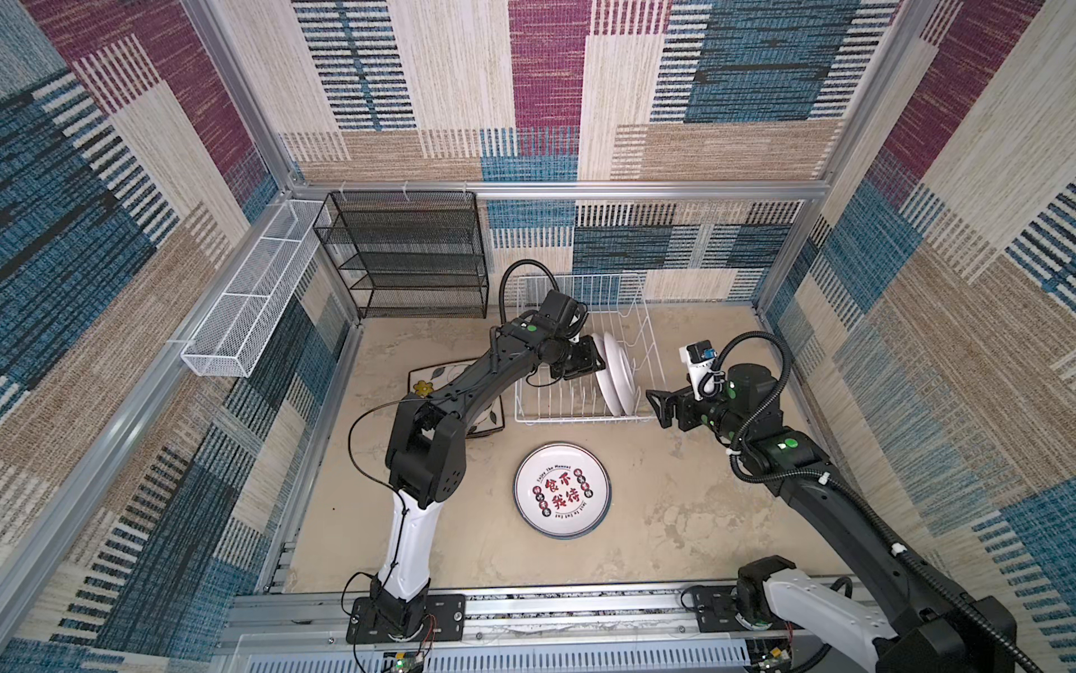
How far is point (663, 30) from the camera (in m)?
0.737
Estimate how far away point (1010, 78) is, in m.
0.589
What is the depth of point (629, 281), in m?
1.211
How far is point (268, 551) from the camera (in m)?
0.871
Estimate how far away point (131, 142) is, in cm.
58.8
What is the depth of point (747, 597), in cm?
66.8
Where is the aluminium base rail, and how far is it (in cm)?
(631, 630), 74.1 cm
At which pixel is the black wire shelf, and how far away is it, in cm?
(399, 253), 111.2 cm
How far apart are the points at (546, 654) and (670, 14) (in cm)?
110.1
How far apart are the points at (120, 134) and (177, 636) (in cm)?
73.6
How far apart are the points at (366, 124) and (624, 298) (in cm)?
77.9
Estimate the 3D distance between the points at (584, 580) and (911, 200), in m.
0.903
